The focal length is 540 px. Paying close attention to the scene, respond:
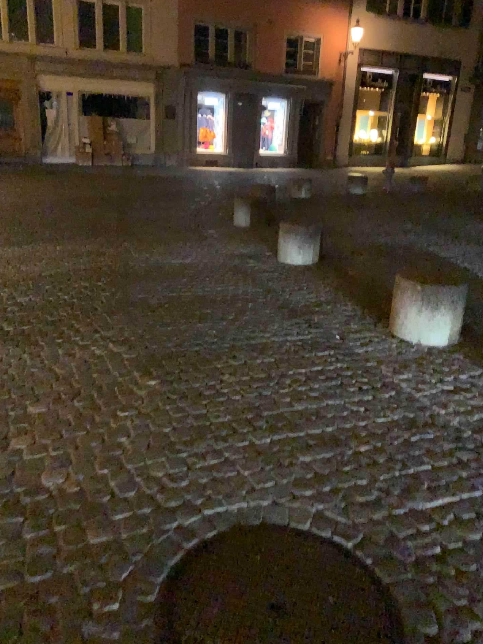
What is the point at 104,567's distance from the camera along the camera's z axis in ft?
5.73

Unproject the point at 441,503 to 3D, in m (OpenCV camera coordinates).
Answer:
(0.80, 0.72, 2.16)

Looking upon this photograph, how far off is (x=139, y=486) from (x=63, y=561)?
0.44 metres

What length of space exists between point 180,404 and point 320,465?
2.63 ft

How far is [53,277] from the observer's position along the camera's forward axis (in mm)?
4733

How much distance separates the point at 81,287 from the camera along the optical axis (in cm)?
451

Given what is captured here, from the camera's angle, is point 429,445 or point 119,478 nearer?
point 119,478

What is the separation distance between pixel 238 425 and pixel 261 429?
0.38ft

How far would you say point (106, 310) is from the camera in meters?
4.03

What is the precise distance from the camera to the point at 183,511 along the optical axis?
2.02 metres

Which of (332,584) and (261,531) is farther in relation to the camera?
(261,531)

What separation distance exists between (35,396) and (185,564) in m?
1.41

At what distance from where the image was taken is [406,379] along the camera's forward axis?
325 cm

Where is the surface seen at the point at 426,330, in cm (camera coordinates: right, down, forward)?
(129, 6, 375)

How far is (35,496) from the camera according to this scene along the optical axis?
2.07 meters

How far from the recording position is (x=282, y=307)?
14.2ft

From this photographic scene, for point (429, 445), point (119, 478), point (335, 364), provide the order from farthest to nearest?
point (335, 364) > point (429, 445) > point (119, 478)

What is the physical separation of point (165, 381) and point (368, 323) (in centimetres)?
183

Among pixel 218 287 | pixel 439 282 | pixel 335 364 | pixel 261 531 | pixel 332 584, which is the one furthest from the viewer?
pixel 218 287

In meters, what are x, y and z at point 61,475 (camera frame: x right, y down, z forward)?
(-0.73, 0.62, 2.18)

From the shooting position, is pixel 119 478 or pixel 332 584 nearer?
pixel 332 584

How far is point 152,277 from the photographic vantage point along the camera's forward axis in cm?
491

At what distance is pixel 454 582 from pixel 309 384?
1.44 m
